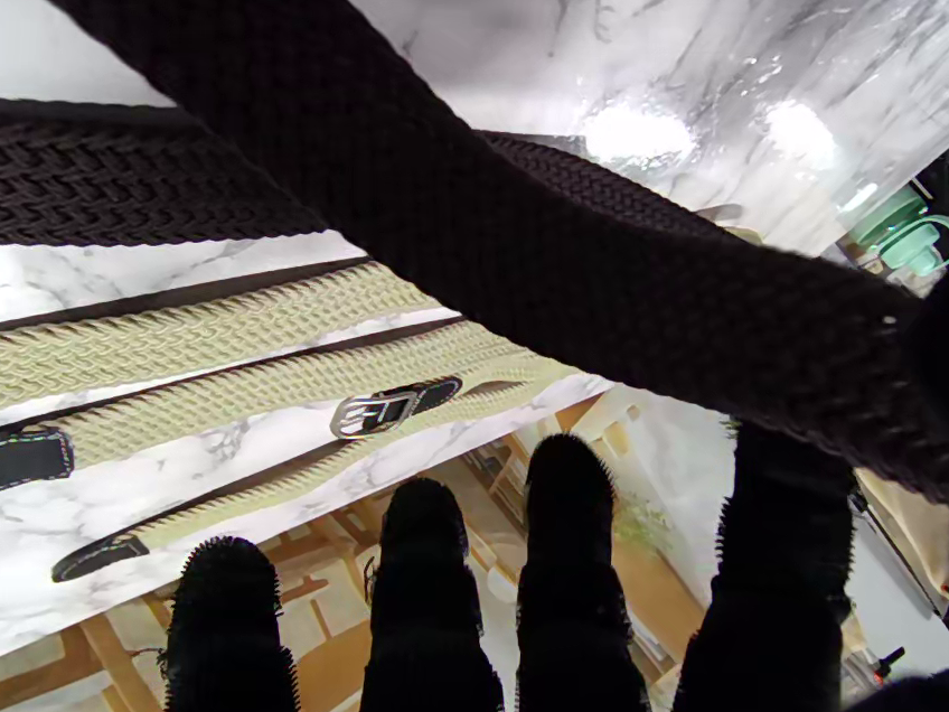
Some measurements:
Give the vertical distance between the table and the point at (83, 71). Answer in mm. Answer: Its height is 0 millimeters.
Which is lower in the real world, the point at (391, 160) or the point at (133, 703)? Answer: The point at (133, 703) is lower.
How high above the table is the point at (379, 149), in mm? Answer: Its height is 62 millimeters.
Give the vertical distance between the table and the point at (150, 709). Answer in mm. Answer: It's 50 millimeters up.
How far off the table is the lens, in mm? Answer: It's 123 millimeters up.
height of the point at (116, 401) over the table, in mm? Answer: It's 0 millimeters up.
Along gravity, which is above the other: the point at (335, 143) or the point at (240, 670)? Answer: The point at (240, 670) is higher.
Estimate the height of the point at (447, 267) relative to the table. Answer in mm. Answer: Its height is 79 millimeters.
